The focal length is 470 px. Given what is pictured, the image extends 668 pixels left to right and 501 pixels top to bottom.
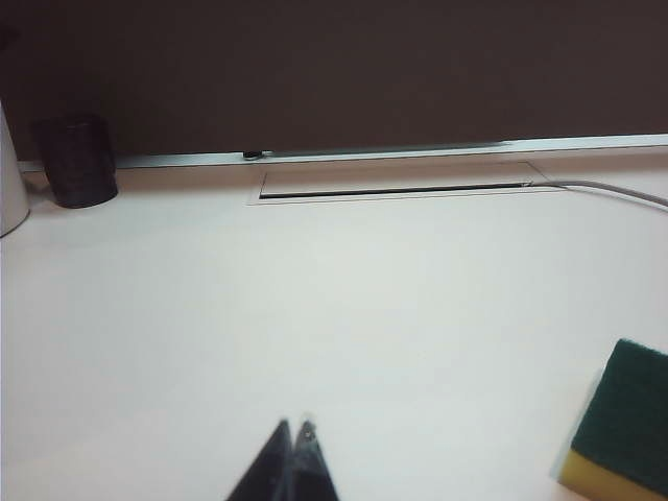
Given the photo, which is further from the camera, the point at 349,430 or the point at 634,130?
the point at 634,130

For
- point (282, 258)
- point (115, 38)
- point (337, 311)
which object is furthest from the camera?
point (115, 38)

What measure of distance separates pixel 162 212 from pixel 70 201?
0.116m

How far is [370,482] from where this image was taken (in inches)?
9.74

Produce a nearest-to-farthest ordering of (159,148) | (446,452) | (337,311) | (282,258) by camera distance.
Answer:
1. (446,452)
2. (337,311)
3. (282,258)
4. (159,148)

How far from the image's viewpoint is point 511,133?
67.5cm

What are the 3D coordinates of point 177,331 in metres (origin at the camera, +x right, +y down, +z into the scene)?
(-0.123, 0.060, 0.355)

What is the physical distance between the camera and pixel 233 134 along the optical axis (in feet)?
2.164

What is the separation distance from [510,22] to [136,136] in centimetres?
51.2

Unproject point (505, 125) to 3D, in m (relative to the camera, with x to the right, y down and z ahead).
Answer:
(0.229, -0.177, 0.668)

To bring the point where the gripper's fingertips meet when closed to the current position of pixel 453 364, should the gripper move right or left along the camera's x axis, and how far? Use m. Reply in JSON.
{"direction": "right", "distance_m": 0.086}

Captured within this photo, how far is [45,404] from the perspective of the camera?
291 mm

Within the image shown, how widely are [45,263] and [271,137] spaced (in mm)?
333

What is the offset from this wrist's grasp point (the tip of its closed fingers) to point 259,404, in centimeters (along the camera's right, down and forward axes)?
(-4.2, 5.6, 19.8)

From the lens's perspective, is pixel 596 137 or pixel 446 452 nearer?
pixel 446 452

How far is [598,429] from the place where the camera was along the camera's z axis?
25.1cm

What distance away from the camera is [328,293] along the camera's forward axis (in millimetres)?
403

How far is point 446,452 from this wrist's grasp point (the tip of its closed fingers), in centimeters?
19.6

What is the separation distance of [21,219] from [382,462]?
1.555 ft

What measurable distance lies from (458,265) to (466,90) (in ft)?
0.996

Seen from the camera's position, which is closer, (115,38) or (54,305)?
(54,305)

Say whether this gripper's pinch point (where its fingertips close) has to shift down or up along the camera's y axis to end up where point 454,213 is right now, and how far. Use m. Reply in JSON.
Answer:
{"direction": "up", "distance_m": 0.082}

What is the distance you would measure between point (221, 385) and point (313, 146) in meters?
0.439

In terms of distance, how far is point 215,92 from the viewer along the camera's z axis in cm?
62.6

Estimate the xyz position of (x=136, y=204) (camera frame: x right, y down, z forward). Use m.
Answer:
(-0.247, -0.057, 0.568)

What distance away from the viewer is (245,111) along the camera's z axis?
0.642m

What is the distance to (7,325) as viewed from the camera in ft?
1.176
